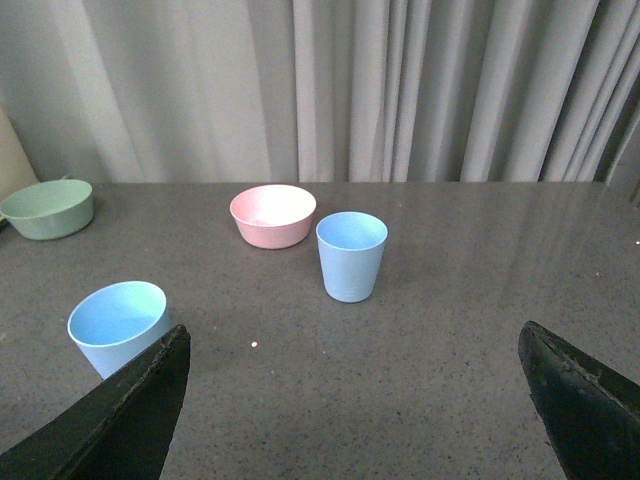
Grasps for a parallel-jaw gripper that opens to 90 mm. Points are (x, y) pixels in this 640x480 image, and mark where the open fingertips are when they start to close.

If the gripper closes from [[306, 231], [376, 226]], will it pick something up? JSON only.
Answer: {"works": false, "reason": "slips"}

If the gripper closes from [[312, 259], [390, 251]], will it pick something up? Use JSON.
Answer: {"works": true}

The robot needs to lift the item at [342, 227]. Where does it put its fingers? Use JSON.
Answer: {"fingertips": [[310, 249], [390, 253]]}

